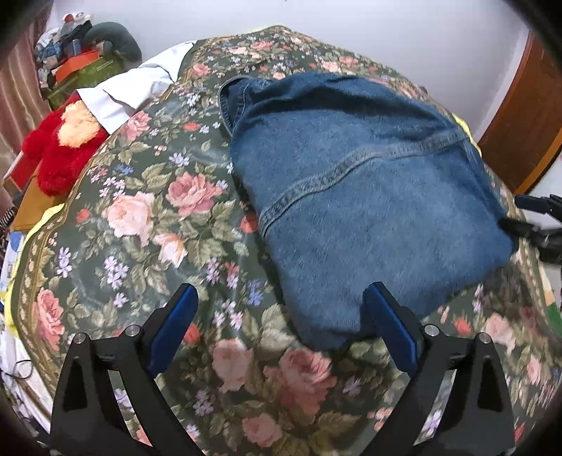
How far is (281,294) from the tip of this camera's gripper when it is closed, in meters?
0.07

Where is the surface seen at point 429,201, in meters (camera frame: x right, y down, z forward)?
(0.106, -0.018, 0.128)

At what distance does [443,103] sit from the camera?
3.954 feet

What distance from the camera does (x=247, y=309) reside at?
18.7 centimetres

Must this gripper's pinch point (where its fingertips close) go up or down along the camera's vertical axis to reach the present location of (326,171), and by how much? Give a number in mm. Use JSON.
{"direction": "up", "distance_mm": 75}

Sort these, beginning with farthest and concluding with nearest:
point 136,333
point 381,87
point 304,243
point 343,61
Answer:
point 343,61
point 381,87
point 304,243
point 136,333

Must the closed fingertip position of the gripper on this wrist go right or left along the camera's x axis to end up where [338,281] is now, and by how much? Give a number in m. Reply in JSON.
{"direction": "right", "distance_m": 0.034}

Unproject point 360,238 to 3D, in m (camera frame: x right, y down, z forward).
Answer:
(0.049, 0.008, 0.127)

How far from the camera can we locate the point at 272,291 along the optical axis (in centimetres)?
19.7

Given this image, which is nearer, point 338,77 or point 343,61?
point 338,77

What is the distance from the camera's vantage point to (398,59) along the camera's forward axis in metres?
0.98

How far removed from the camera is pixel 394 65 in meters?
1.03

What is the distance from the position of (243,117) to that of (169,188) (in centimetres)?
11.2

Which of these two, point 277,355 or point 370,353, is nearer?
point 370,353

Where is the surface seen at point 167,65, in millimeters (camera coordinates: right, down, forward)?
(-309, -434, 401)

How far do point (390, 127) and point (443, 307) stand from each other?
0.561ft

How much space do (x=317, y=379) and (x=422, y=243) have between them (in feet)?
0.41

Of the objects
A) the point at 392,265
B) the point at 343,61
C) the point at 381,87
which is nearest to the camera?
the point at 392,265

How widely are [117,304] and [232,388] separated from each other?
12.2 centimetres

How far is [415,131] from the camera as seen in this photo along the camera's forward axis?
0.513 ft

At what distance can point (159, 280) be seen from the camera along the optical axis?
168mm

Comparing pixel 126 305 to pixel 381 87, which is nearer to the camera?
pixel 126 305

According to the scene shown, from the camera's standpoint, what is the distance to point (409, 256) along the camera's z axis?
115 mm

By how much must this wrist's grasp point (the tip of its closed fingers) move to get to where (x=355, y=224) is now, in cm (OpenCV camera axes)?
(4.7, -3.6, 0.1)

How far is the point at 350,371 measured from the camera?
13.0 centimetres

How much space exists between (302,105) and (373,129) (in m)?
0.07

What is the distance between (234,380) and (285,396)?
4.8 cm
